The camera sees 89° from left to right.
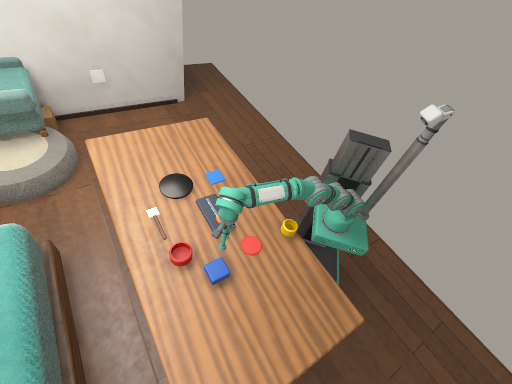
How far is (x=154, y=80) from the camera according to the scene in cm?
298.4

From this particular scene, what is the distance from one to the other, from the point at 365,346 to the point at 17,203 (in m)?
2.821

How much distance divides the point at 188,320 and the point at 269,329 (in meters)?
0.324

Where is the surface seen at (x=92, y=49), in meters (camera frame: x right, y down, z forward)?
(-1.550, -1.351, 2.462)

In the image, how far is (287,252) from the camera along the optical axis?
129.2 centimetres

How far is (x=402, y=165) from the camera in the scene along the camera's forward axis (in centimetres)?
124.3

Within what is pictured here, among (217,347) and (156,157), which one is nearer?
(217,347)

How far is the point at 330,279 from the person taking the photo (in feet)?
4.066

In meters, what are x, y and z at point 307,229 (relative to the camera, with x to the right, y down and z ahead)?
(0.373, 0.271, 1.878)

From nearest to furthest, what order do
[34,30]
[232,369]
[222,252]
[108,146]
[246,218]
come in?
[232,369] < [222,252] < [246,218] < [108,146] < [34,30]

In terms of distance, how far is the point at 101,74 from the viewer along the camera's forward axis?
2645mm

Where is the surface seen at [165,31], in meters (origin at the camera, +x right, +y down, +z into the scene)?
(-0.936, -1.660, 2.686)

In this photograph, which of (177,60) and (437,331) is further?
(177,60)

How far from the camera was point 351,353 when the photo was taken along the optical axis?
1769 mm

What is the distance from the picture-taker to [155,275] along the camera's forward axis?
1102 millimetres

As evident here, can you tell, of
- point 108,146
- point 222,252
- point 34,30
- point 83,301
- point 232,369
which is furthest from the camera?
point 34,30

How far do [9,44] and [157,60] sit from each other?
1206mm

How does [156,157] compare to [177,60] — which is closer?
[156,157]

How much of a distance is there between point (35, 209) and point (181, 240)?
1588 millimetres

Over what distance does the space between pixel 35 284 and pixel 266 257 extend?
3.674 feet

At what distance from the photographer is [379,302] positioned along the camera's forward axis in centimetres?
204.8

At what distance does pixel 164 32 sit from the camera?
2687mm

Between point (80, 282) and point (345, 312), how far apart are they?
1689mm
